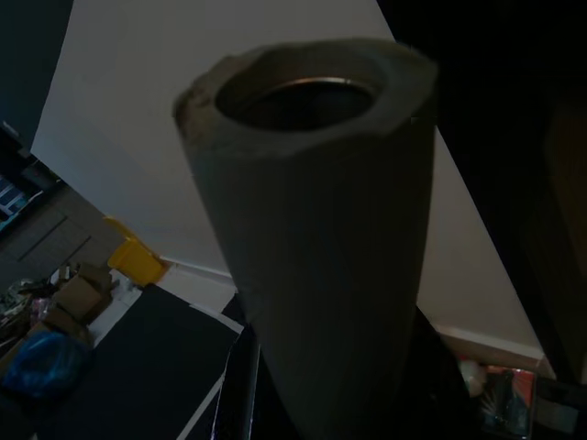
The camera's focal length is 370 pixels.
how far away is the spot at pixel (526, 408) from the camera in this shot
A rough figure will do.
Roughly 71 cm.

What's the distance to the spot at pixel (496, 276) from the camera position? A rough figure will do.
Roughly 59 cm.

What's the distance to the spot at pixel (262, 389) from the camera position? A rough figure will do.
Roughly 7 cm.

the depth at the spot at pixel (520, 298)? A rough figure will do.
Roughly 60 cm.

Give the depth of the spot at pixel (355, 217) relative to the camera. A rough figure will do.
Roughly 5 cm.

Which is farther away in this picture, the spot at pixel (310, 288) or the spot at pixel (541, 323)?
The spot at pixel (541, 323).

